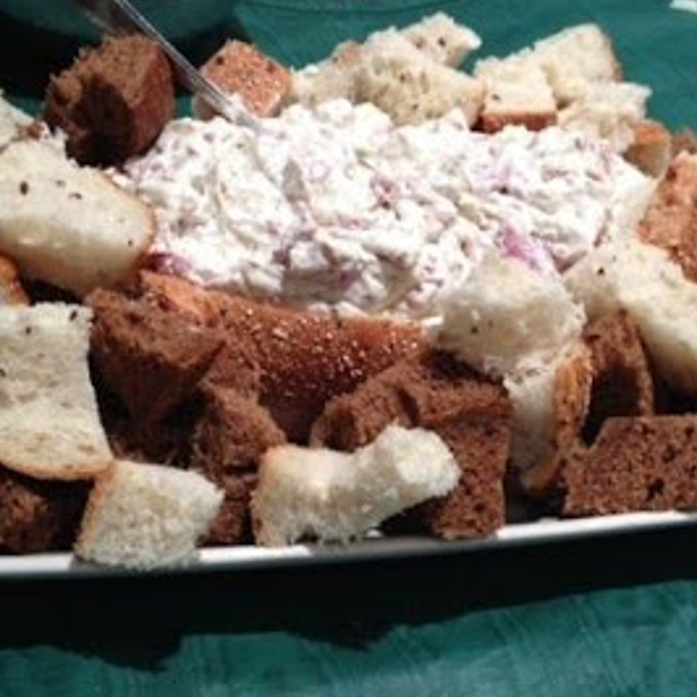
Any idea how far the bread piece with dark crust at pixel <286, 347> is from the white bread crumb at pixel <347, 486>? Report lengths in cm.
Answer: 7.3 cm.
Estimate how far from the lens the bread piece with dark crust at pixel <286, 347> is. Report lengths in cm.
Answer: 66.9 cm.
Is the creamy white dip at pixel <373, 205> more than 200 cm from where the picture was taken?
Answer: No.
